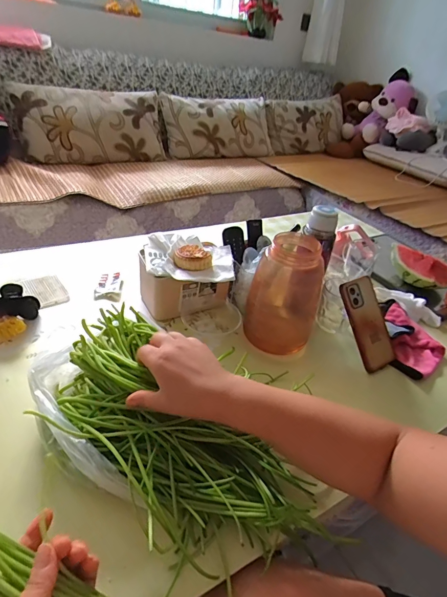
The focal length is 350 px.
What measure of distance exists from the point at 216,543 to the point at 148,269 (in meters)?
0.415

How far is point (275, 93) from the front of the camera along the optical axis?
7.494ft

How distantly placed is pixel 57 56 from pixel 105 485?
2.010 m

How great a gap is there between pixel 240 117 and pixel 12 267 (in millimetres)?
1654

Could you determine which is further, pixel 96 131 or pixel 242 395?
pixel 96 131

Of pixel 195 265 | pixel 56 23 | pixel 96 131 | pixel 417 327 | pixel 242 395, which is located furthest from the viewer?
pixel 56 23

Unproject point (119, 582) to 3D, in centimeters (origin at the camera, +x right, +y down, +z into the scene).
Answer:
(-10.3, 28.0, 34.9)

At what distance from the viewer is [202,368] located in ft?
1.288

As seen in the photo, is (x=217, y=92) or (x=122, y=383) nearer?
(x=122, y=383)

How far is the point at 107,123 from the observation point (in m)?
1.641

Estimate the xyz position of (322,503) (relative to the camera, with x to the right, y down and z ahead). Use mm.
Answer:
(121, 250, 431)

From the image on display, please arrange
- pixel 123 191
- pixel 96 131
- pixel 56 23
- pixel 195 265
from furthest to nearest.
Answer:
1. pixel 56 23
2. pixel 96 131
3. pixel 123 191
4. pixel 195 265

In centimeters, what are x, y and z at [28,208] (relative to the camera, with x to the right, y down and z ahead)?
(-64.2, -29.6, 116.6)

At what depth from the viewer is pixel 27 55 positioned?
1.621 meters

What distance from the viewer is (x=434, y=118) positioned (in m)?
2.119

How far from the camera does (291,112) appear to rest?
2.190 meters

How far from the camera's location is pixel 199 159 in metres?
1.880

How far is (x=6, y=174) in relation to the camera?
4.477ft

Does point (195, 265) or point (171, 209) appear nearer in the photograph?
point (195, 265)

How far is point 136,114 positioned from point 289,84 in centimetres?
126.1

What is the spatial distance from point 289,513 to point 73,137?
168.1 cm

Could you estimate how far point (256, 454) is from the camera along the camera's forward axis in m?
0.427

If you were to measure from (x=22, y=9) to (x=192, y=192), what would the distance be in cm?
136.4
